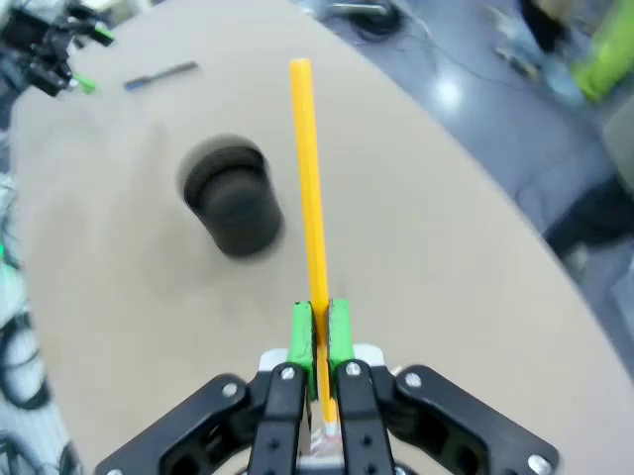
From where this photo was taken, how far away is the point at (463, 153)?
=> About 41.9 centimeters from the camera.
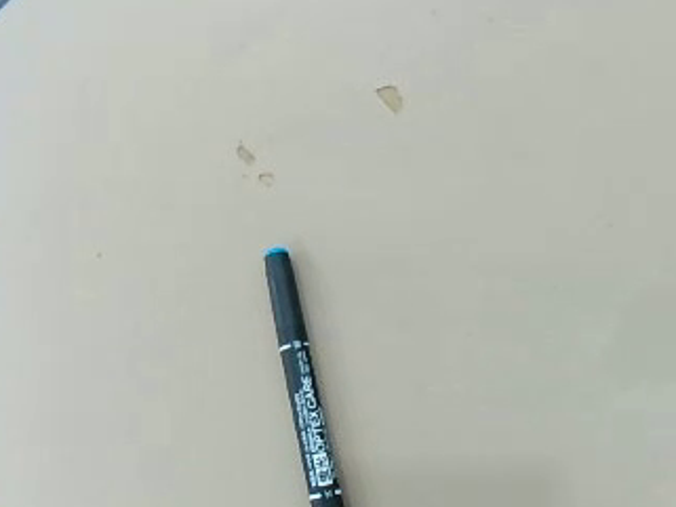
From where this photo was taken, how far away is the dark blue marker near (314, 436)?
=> About 24.6 centimeters from the camera.
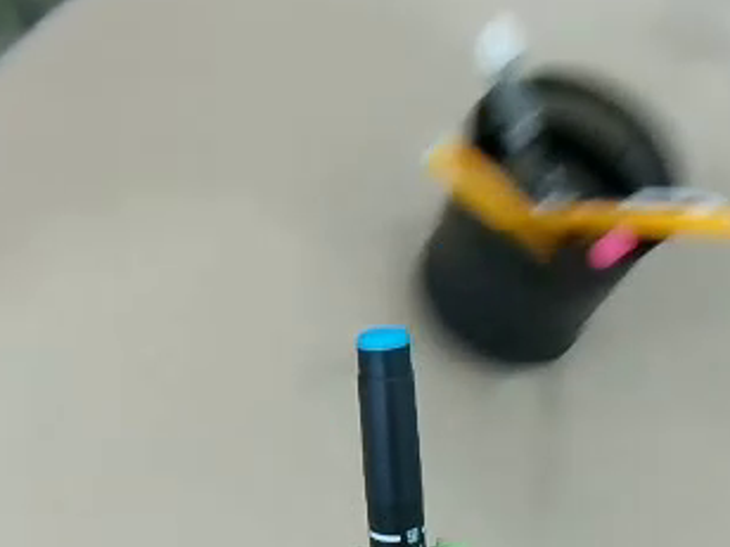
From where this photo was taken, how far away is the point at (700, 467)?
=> About 35.7 centimeters from the camera.
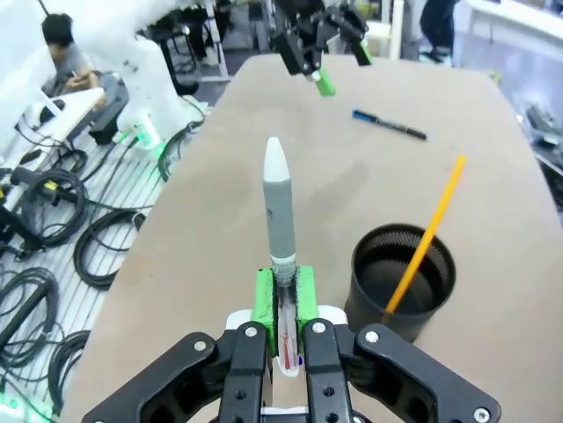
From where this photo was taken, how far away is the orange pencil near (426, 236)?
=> About 22.9 centimeters from the camera.
